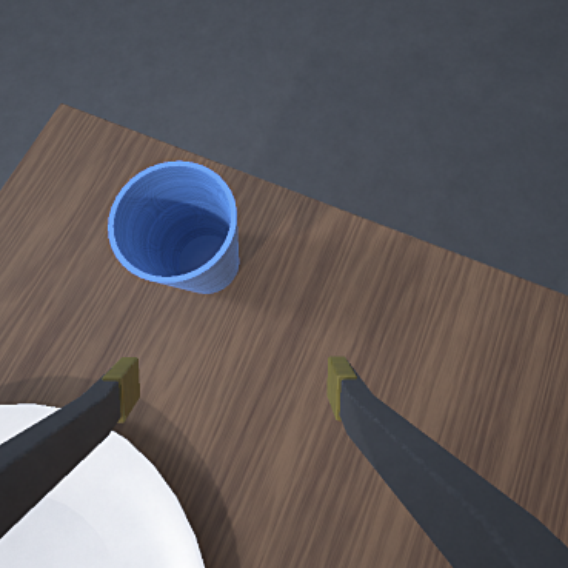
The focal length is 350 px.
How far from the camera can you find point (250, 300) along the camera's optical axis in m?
0.258

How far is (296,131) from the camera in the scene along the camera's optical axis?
0.974 m

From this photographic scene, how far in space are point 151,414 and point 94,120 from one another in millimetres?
251

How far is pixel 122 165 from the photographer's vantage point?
28.2cm

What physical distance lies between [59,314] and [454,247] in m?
0.886

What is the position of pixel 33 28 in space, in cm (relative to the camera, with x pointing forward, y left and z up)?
(106.7, 83.5, 85.1)

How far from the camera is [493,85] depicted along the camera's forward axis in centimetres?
99.9

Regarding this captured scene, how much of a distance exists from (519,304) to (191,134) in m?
0.953

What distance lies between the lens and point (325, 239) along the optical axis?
0.877 feet

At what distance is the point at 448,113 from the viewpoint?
0.981 m

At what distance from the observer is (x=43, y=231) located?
27.0cm

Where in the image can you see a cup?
(177, 227)

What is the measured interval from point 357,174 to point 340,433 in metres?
0.825

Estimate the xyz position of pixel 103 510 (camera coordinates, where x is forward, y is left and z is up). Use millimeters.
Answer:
(223, 114, -141)

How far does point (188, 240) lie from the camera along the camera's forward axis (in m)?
0.261

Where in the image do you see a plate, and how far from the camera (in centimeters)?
(53, 564), 22.0 centimeters
